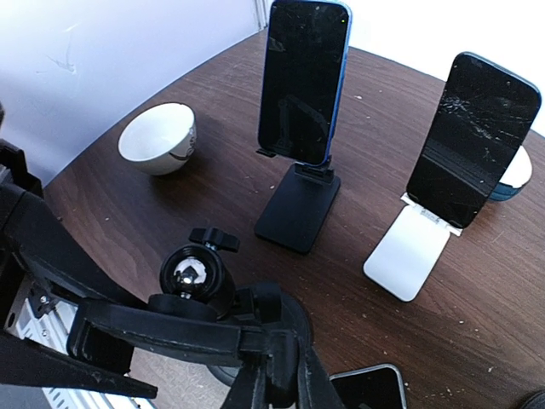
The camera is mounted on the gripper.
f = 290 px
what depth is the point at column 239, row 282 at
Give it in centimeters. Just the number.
31
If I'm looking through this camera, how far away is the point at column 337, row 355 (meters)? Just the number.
0.25
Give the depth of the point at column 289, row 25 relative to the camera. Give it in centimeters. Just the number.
21
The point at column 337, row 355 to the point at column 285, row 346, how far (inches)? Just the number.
8
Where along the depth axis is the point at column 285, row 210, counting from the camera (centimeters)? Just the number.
34
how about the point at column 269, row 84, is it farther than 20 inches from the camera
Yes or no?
No
